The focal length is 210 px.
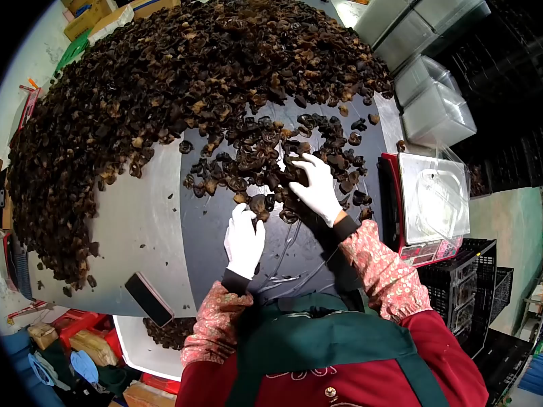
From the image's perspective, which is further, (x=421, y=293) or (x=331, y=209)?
(x=331, y=209)

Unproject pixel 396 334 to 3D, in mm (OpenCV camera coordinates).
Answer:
(165, 178, 201)

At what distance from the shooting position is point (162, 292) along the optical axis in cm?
45.4

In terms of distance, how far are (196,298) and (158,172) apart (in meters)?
0.335

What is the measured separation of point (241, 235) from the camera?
420 millimetres

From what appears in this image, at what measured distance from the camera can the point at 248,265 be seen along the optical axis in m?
0.408

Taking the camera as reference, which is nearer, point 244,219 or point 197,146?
point 244,219

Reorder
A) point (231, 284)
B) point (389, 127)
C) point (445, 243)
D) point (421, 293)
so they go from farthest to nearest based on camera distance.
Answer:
point (389, 127) > point (445, 243) > point (231, 284) > point (421, 293)

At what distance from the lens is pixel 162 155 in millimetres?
489

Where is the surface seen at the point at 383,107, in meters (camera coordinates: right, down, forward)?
(0.353, -0.319, 0.549)

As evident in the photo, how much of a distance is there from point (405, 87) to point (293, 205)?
20.94 inches

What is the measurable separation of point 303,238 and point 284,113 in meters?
0.331

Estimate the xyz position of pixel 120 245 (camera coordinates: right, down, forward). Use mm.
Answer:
(-426, 108, 459)

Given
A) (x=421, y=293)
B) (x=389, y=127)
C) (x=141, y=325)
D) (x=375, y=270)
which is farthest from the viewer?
(x=141, y=325)

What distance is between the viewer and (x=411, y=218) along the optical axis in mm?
405

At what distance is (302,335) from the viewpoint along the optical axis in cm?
22.8

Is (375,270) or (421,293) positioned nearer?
(421,293)

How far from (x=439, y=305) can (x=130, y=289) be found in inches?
37.78

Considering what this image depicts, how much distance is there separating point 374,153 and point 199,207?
19.35 inches

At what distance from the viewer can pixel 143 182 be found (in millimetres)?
479

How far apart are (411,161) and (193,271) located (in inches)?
23.71

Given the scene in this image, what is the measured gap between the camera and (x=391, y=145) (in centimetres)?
53.1

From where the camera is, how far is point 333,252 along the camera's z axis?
0.493m
